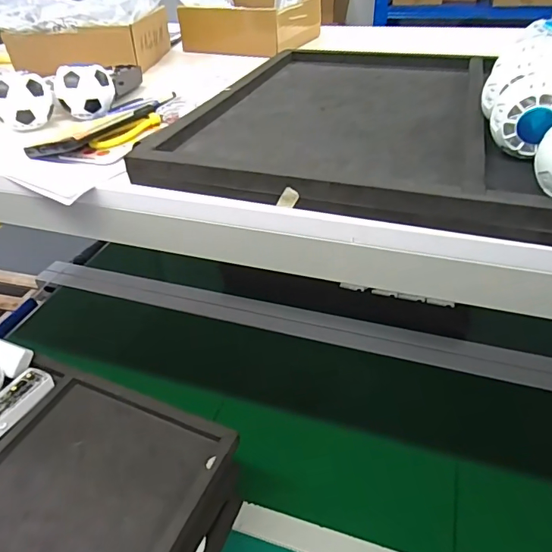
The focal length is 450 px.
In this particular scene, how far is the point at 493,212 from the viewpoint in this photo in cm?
29.6

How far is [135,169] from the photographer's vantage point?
0.384 meters

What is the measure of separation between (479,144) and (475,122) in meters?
0.066

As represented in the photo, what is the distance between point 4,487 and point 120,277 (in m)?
0.652

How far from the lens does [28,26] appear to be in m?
0.670

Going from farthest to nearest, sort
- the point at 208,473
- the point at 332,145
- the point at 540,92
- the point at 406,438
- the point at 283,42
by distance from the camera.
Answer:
the point at 406,438 > the point at 283,42 > the point at 208,473 > the point at 332,145 > the point at 540,92

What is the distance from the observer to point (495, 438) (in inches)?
35.31

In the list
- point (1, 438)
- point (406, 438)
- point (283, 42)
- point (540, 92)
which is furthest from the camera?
point (406, 438)

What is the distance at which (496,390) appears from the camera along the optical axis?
89.3 cm

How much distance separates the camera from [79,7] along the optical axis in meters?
0.690

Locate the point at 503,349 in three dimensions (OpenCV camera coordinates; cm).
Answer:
(47.0, 15.3, 93.6)

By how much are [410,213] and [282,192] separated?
9.6 cm

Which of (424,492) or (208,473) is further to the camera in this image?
(424,492)

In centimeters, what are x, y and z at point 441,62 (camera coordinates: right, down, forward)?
(23.1, -29.9, 62.6)

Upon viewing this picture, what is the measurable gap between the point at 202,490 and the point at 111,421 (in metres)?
0.175

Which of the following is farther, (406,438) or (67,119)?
(406,438)

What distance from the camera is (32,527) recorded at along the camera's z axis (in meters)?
0.505

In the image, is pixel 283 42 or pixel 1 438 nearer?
pixel 1 438

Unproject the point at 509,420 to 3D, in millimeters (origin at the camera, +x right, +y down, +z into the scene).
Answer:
(452, 280, 878)

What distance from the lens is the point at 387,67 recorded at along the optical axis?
25.13 inches

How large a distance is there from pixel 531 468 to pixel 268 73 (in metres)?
0.831

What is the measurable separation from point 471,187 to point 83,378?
596 millimetres

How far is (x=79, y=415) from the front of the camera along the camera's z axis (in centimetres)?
62.2
